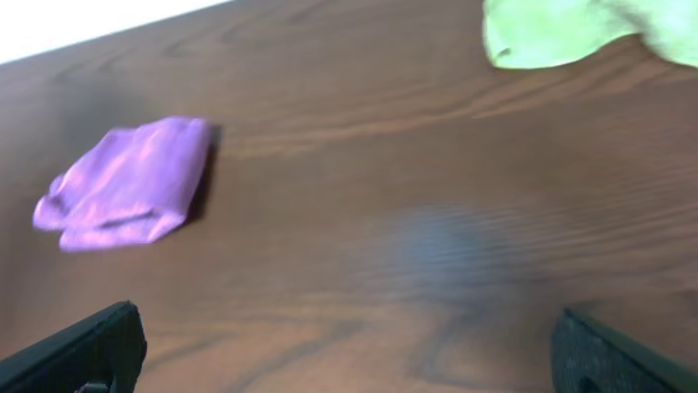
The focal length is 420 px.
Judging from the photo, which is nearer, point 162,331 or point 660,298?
point 660,298

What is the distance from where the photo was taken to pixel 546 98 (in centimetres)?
38.2

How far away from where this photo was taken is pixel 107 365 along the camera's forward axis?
82 millimetres

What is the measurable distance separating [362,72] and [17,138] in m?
0.493

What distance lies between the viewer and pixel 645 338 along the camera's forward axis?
259 millimetres

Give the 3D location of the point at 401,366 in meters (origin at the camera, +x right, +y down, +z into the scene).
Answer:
(0.035, 0.113, 0.284)

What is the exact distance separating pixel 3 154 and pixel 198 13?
34.0 centimetres

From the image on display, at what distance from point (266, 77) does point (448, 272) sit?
32.9 cm

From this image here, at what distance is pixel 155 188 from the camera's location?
380 millimetres

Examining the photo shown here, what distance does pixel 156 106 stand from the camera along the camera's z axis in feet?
1.743

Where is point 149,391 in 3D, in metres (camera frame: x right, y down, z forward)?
(-0.151, 0.147, 0.318)

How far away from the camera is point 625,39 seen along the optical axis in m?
0.397

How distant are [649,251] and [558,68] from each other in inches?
7.66

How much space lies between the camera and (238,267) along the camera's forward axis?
36.1cm

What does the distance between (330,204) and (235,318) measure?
4.80 inches

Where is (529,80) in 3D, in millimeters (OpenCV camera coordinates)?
(171, -111, 399)

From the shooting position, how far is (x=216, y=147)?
0.457 meters

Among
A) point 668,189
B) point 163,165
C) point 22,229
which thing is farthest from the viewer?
point 22,229

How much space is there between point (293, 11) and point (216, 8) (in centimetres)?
14.7

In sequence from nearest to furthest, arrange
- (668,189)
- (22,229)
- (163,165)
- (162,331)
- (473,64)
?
(668,189) → (162,331) → (163,165) → (473,64) → (22,229)

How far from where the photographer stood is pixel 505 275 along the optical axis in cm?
30.1

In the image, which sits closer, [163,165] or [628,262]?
[628,262]

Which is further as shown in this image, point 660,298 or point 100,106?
point 100,106
